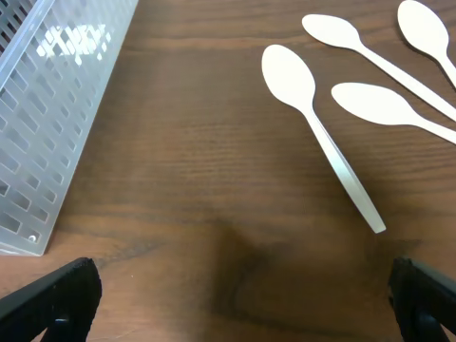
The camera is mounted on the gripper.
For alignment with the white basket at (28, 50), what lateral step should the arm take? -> 0.122m left
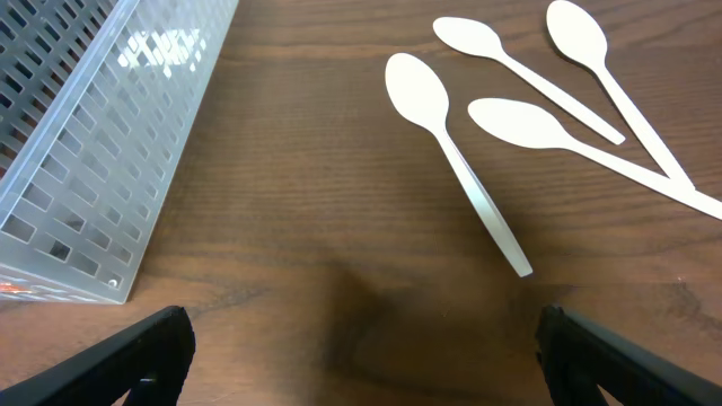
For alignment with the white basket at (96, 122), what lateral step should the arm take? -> 0.124m left
